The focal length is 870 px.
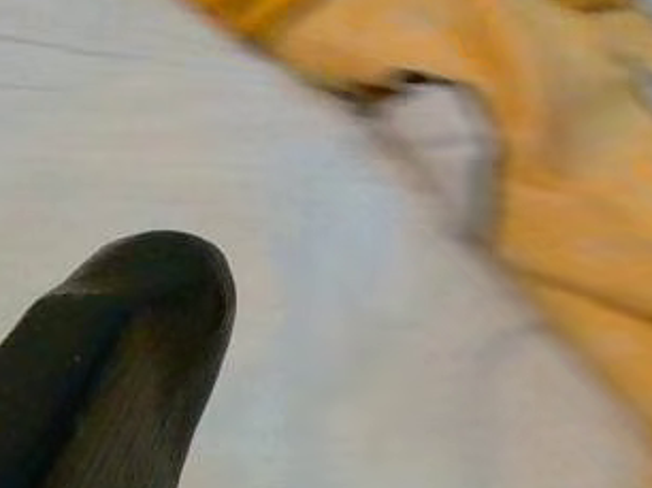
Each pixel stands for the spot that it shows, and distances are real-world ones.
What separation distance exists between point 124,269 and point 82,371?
2.0 cm

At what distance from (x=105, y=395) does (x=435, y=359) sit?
0.23 meters

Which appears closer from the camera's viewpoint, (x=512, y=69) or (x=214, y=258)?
(x=214, y=258)

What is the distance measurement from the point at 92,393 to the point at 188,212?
0.26 meters

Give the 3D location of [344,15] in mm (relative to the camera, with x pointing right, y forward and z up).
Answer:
(9, 405, 107)

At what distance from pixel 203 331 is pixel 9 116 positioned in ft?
0.92

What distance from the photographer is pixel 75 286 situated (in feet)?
0.28

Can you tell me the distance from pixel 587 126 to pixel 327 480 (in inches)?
7.80

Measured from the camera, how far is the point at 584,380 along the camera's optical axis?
29.6 cm

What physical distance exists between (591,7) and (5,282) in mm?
374

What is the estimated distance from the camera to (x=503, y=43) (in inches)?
15.01

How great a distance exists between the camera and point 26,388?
69mm

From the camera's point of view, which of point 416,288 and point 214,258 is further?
point 416,288

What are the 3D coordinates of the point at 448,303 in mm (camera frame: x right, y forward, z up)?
(45, 313, -22)

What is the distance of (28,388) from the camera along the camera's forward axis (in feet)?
0.23

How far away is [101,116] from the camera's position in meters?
0.36

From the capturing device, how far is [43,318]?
79 mm

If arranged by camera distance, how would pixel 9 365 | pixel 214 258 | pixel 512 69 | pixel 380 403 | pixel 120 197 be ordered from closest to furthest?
pixel 9 365
pixel 214 258
pixel 380 403
pixel 120 197
pixel 512 69

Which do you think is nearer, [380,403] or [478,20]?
[380,403]

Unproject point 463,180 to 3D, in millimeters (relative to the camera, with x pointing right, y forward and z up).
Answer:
(54, 339, 25)

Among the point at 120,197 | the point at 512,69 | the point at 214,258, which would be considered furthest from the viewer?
the point at 512,69

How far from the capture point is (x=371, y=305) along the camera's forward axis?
1.009 ft

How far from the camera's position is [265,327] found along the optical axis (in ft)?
0.96
